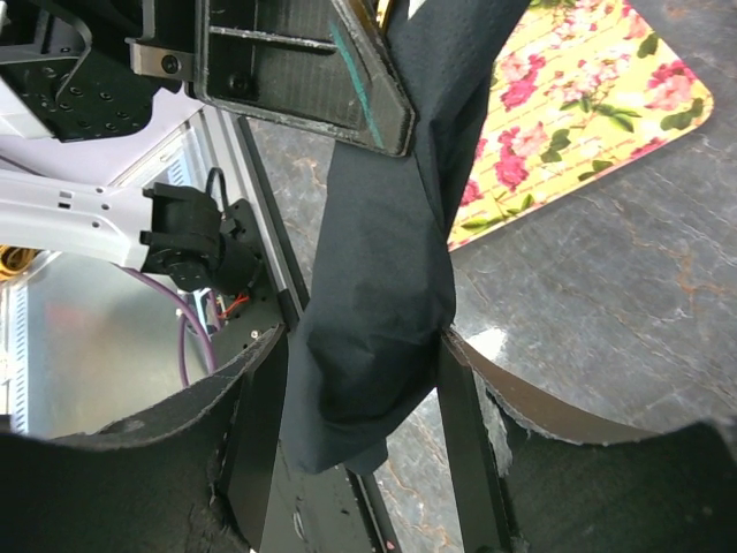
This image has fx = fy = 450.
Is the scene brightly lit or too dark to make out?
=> It is brightly lit, and the objects are easy to make out.
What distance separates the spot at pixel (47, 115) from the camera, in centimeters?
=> 24.5
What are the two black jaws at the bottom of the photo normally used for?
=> They are used for gripping and holding objects.
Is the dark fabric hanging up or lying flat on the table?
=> It is hanging up, held by the grippers.
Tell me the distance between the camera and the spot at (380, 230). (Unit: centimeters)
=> 13.1
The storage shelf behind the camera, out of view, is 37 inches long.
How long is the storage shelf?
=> 37 inches
